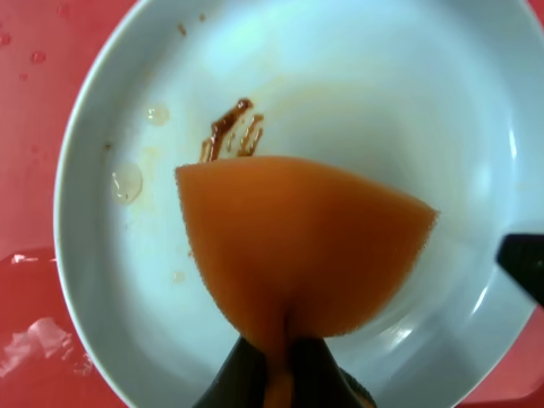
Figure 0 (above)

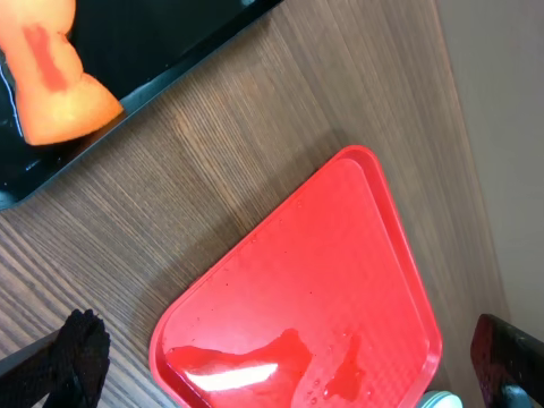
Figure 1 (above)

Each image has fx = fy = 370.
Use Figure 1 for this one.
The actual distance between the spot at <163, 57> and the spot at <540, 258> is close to 0.664 m.
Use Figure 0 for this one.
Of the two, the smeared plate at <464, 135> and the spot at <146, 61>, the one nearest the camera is the spot at <146, 61>.
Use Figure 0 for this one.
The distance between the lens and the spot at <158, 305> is 0.147 m.
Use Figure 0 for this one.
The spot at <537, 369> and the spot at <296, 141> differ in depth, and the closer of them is the spot at <296, 141>.
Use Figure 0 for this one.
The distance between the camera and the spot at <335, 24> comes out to 0.139 m.
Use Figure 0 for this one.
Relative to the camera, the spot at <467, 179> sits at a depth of 0.162 m.
